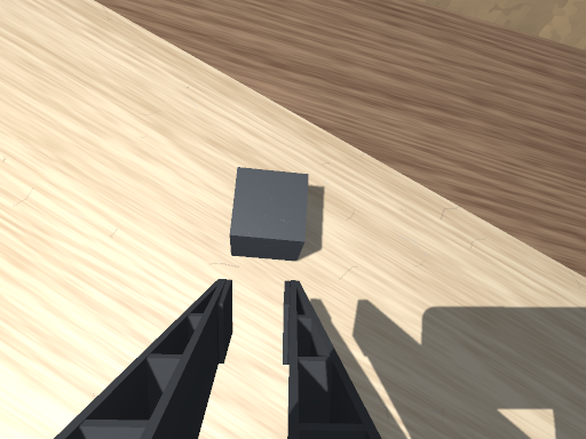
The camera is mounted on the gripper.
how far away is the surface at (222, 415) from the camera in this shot approx. 246 millimeters
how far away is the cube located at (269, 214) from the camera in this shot approx. 245 millimeters
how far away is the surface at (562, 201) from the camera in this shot approx. 313 millimeters
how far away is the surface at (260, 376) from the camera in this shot approx. 254 millimeters
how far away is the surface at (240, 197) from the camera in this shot approx. 247 millimeters
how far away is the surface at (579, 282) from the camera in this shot approx. 292 millimeters
